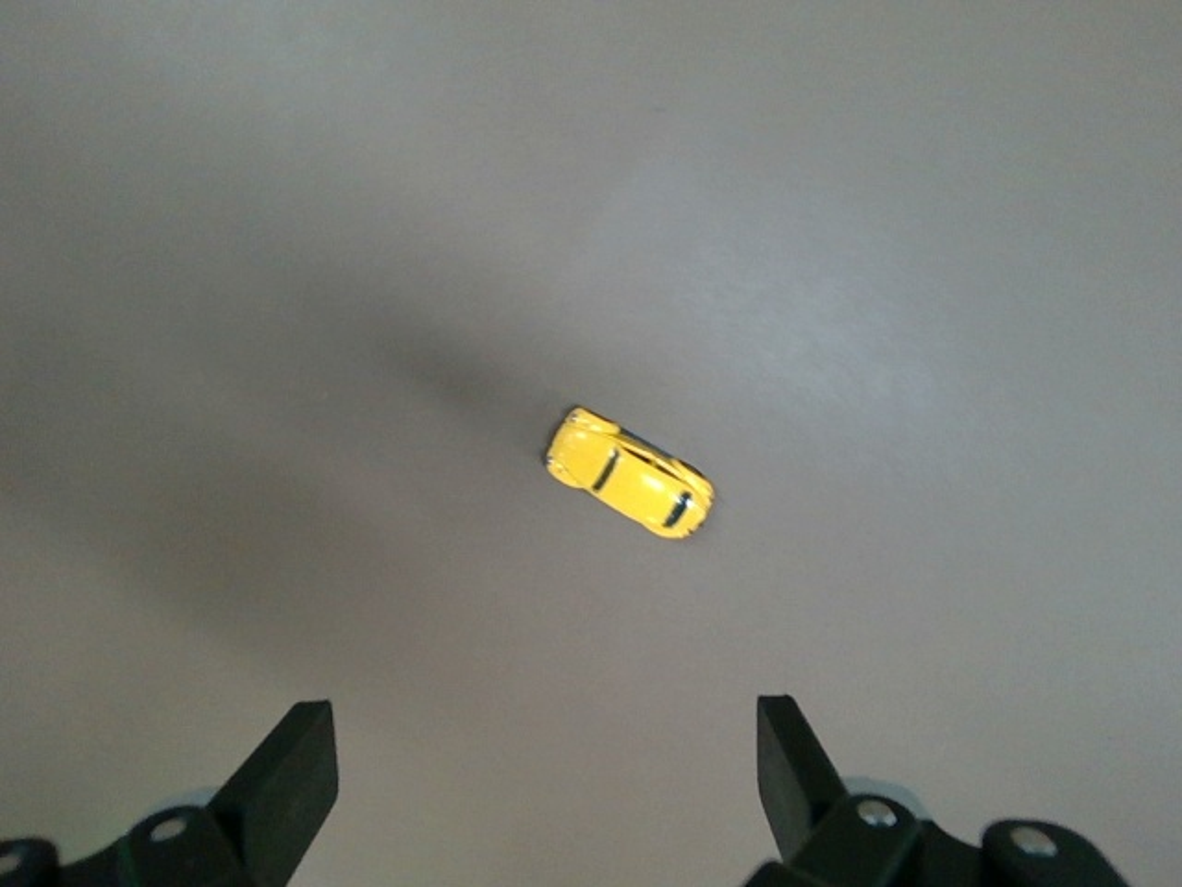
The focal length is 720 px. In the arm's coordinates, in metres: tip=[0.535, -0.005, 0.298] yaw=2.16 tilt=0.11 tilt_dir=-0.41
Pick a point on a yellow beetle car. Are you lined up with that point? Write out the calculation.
Yellow beetle car: pixel (597, 457)
Spot straight below the gripper: (613, 472)
Error right in the image: about -0.009 m
Error up in the image: about 0.007 m
Image right, in the arm's axes = (cos(yaw), sin(yaw)) = (cos(2.16), sin(2.16)) = (-0.556, 0.831)
Image up, in the arm's axes = (-sin(yaw), cos(yaw)) = (-0.831, -0.556)
Move = error right * image right + error up * image up = -0.009 * (-0.556, 0.831) + 0.007 * (-0.831, -0.556) = (-0.001, -0.011) m
New position = tip + move = (0.535, -0.005) + (-0.001, -0.011) = (0.534, -0.016) m
Distance to move = sqrt((-0.001)^2 + (-0.011)^2) = 0.011 m
Lined up (within 0.02 m)? 0.011 < 0.02, so yes
